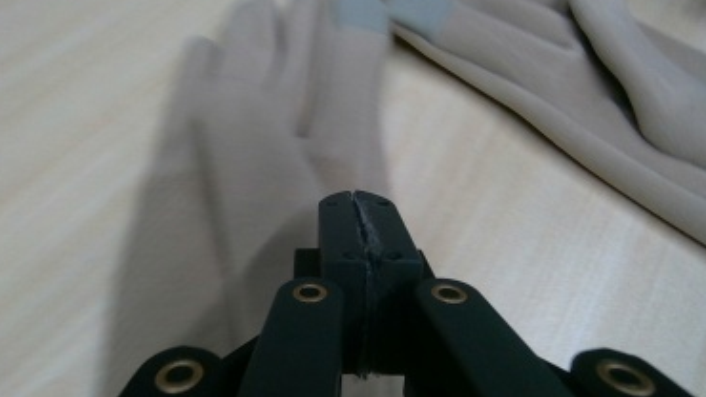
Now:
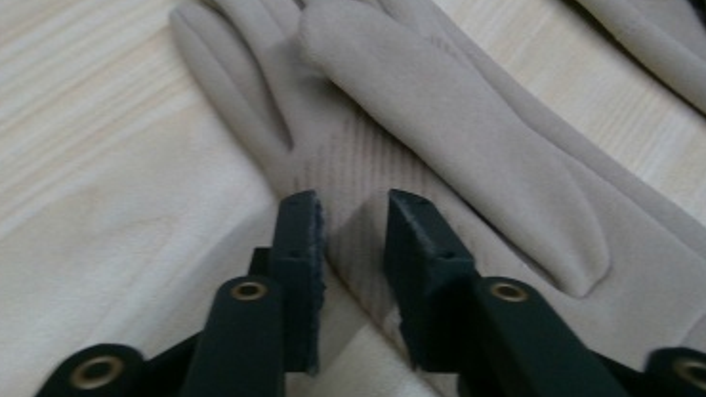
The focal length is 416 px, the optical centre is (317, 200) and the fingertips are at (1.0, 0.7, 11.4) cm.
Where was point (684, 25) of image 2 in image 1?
[615, 128]
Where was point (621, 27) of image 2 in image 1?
[557, 135]
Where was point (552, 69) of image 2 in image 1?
[499, 183]
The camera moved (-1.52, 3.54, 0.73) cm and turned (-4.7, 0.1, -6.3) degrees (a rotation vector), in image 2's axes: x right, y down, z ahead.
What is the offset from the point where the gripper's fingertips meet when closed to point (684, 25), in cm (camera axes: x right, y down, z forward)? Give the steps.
In image 1: (615, 128)
Lens distortion: small
Without the rotation = (615, 128) rotated by (4.7, -0.1, 6.3) degrees = (626, 126)
Shift in y = 126 - 25 = 101 px
Pixels from centre = 126 - 200 = -74 px
Depth = (focal length * move down - pixels from centre * move ahead) / shift = (416 * 3.54 - (-74) * 0.73) / 101 = (1472.64 - (-54.02)) / 101 = 1526.66 / 101 = 15.1 cm
Right of the camera: about 13.5 cm
Down from the camera: about -6.4 cm
From the fingertips = (right, down, depth) - fingertips = (13.5, -6.4, 15.1) - (1.0, 0.7, 11.4) = (12.5, -7.1, 3.7) cm
Between the fingers? no
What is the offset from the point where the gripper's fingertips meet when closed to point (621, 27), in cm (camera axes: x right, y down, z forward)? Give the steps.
In image 1: (557, 135)
Lens distortion: small
Without the rotation = (557, 135) rotated by (4.7, -0.1, 6.3) degrees = (567, 127)
Shift in y = 127 - 27 = 100 px
Pixels from centre = 127 - 200 = -73 px
Depth = (focal length * move down - pixels from centre * move ahead) / shift = (416 * 3.54 - (-73) * 0.73) / 100 = (1472.64 - (-53.29)) / 100 = 1525.93 / 100 = 15.3 cm
Right of the camera: about 11.4 cm
Down from the camera: about -6.4 cm
From the fingertips = (right, down, depth) - fingertips = (11.4, -6.4, 15.3) - (1.0, 0.7, 11.4) = (10.4, -7.1, 3.9) cm
Between the fingers? no
